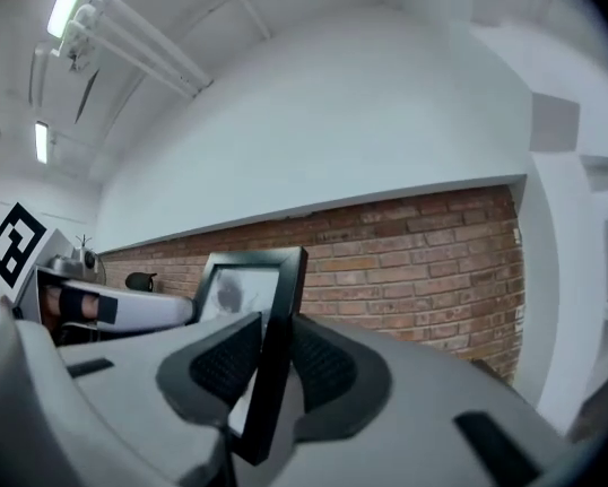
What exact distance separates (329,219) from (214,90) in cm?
143.9

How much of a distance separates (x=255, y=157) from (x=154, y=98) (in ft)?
6.44

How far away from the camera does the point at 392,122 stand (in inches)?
21.57

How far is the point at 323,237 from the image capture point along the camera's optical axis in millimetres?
735

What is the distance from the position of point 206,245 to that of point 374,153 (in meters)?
1.02

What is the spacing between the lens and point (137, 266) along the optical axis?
1.30 meters

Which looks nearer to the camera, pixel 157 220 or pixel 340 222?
pixel 340 222

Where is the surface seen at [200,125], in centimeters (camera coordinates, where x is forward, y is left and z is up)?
(94.6, 73.9, 86.8)

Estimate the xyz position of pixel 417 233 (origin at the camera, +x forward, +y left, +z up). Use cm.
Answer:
(61.8, -44.4, 3.4)

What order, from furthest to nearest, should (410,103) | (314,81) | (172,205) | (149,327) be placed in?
(172,205), (314,81), (410,103), (149,327)

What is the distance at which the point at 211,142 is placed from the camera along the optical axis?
864 millimetres

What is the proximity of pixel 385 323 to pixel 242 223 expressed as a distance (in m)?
0.75

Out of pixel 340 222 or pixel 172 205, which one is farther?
pixel 172 205

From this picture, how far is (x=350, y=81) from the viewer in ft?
2.01

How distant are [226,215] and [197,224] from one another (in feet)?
0.74

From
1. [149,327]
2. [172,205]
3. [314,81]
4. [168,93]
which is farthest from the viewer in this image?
[168,93]

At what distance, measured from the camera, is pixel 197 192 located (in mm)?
845

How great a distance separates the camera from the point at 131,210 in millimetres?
1226

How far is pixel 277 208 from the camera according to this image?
66.5 cm

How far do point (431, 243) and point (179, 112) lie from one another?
2221mm

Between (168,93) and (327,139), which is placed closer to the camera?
(327,139)

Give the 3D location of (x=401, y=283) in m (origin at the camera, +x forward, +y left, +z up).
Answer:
(0.620, -0.376, -0.153)

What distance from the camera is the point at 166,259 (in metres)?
1.10
